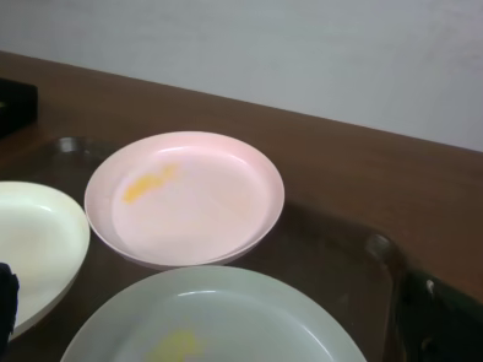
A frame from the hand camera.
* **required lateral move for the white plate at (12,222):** left
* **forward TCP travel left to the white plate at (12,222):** 23.0 centimetres
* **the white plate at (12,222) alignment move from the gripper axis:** left by 17.9 centimetres; down by 15.2 centimetres
